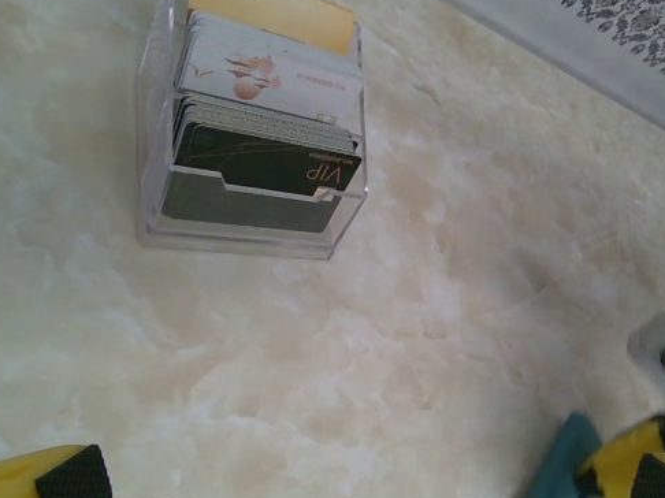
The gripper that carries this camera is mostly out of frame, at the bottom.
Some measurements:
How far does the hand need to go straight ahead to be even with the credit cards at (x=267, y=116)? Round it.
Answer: 19 cm
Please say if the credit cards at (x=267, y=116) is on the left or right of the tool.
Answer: left
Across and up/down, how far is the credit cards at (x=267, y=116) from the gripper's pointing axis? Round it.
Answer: left by 5 cm; up by 3 cm
